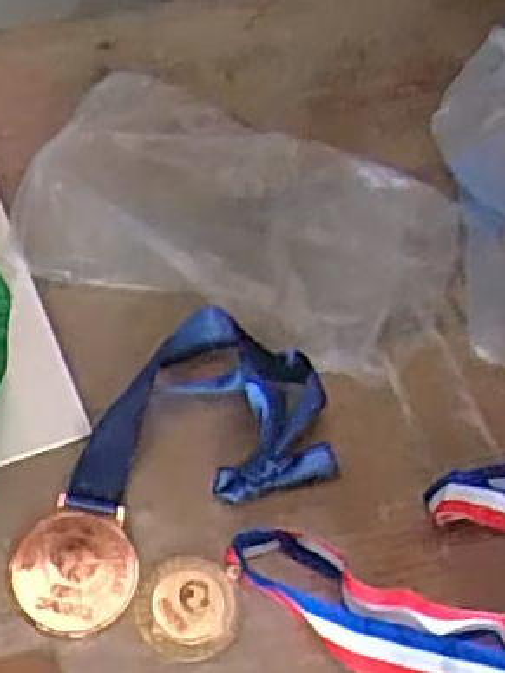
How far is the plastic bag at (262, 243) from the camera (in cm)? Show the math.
Edges: (38, 154), (438, 306)
Real size ≈ 25.2 cm
Size in the image = √((438 − 38)² + (306 − 154)²) = 428 px
Focal length ≈ 1060 px
Distance from the camera = focal length × real size ÷ size in the image = 1060 × 25.2 ÷ 428 = 62.4 cm
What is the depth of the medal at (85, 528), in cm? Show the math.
Edges: (8, 579), (318, 375)
Real size ≈ 18.6 cm
Size in the image = √((318 − 8)² + (579 − 375)²) = 371 px
Distance from the camera = focal length × real size ÷ size in the image = 1060 × 18.6 ÷ 371 = 53.1 cm
